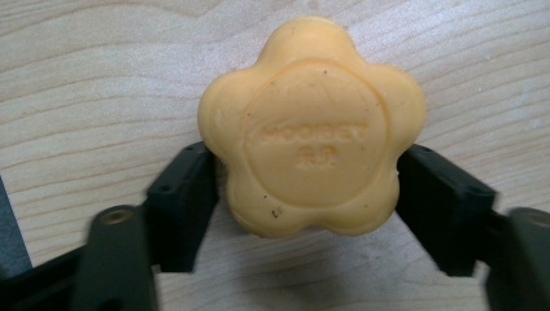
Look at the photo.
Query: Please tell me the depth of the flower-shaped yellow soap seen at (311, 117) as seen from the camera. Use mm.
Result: around 65 mm
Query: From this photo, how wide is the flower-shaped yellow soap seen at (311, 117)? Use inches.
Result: around 2.1 in
